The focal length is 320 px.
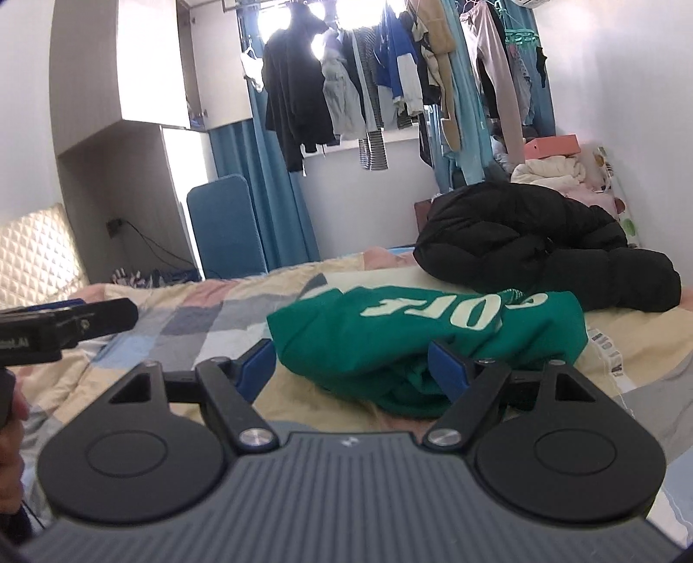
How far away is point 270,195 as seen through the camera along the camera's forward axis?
7.601 feet

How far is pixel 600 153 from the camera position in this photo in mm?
1594

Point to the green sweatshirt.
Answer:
[411,328]

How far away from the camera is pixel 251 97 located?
6.718ft

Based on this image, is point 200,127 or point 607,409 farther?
point 200,127

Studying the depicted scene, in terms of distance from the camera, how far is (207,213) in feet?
5.238

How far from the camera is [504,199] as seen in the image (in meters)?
0.664

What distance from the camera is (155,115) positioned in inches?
49.68

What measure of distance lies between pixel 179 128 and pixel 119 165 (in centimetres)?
42.5

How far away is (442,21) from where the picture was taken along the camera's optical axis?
4.211 feet

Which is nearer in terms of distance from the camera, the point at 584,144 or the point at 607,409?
the point at 607,409

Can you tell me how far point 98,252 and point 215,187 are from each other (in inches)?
28.96

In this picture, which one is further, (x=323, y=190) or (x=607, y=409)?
(x=323, y=190)

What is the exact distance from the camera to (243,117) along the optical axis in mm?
2104

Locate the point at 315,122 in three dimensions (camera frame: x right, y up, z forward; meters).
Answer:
(-0.166, 0.719, 1.413)

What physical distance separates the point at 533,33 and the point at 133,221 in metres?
3.019

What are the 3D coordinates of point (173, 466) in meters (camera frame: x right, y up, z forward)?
(-0.031, -0.034, 0.043)

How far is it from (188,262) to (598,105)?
2.786 metres
